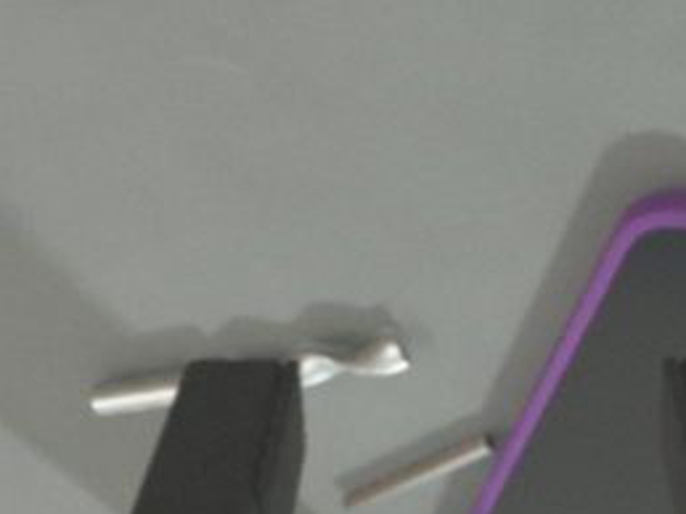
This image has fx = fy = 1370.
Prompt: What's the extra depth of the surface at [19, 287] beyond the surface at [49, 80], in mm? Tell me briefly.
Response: The gap is 45 mm.

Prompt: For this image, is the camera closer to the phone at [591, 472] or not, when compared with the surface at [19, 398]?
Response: yes

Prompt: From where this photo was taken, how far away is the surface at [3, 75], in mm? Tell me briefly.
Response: I'd say 242 mm.

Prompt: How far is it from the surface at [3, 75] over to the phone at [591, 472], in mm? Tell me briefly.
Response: Estimated: 136 mm.

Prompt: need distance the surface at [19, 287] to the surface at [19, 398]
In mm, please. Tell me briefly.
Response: Straight line: 40 mm.

